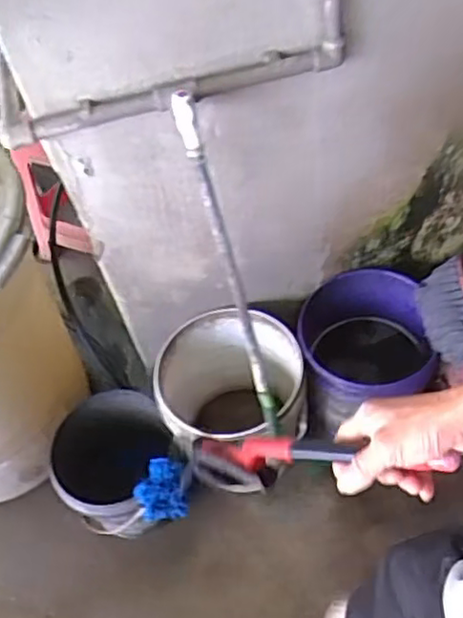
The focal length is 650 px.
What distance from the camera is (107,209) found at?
3.562 ft

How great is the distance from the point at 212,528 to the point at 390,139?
891 mm

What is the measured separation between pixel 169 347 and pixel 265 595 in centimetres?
55.8

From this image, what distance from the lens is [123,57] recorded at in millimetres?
906

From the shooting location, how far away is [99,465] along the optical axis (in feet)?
4.037

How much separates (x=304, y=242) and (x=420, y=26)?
1.476ft

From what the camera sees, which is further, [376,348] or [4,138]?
[376,348]

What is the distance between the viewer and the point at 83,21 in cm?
88.0

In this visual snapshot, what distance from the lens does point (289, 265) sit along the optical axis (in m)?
1.328

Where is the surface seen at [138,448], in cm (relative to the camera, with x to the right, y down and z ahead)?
(-17.7, 26.8, 127.6)

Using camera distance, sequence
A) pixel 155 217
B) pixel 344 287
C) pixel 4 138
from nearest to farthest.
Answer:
pixel 4 138 → pixel 155 217 → pixel 344 287

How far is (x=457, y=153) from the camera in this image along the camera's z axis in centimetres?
121.8

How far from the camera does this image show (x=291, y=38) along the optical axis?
3.285 ft

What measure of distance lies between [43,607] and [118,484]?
0.357 metres

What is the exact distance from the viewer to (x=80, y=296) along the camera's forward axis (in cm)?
192.1

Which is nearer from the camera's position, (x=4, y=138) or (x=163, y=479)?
(x=4, y=138)

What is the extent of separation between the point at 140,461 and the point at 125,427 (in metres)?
0.084

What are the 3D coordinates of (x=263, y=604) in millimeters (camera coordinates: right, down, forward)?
(67, 613, 1367)

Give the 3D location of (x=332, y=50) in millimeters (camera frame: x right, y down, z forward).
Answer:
(149, -380, 951)

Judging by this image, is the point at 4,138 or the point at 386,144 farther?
the point at 386,144

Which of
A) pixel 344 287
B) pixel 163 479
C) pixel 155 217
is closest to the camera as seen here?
pixel 155 217

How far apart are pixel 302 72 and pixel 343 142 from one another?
19.3cm

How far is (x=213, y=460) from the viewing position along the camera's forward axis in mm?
626
